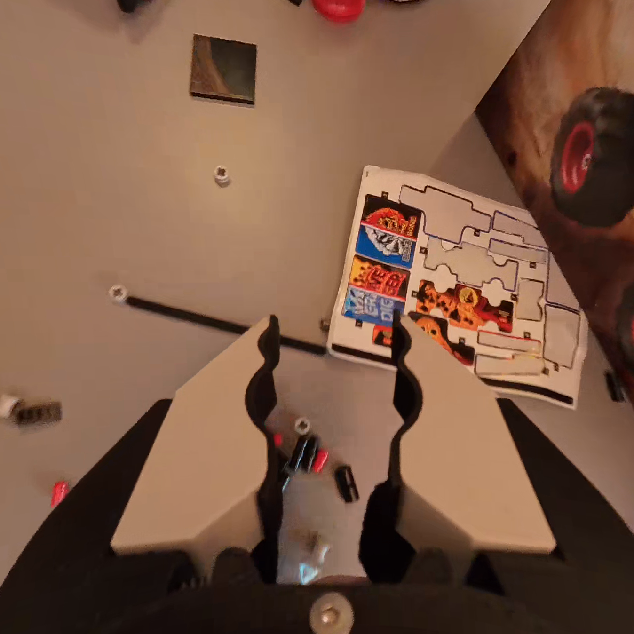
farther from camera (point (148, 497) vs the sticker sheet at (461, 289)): sticker sheet at (461, 289)
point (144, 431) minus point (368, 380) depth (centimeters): -10.7
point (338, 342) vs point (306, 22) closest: point (338, 342)
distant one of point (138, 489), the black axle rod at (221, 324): black axle rod at (221, 324)
